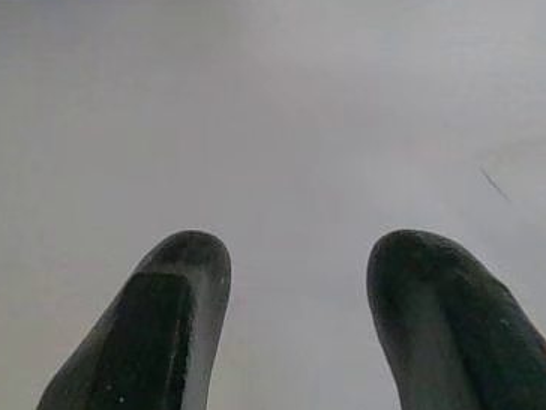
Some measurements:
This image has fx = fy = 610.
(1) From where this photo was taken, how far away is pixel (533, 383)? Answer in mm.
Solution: approximately 64 millimeters
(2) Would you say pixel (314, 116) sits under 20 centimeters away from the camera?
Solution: no
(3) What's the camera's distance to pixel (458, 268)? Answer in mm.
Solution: approximately 81 millimeters
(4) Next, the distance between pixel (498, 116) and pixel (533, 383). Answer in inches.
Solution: approximately 14.8 inches
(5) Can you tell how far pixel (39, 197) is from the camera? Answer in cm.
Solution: approximately 31.0 centimeters
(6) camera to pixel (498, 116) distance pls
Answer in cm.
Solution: approximately 41.1 centimeters
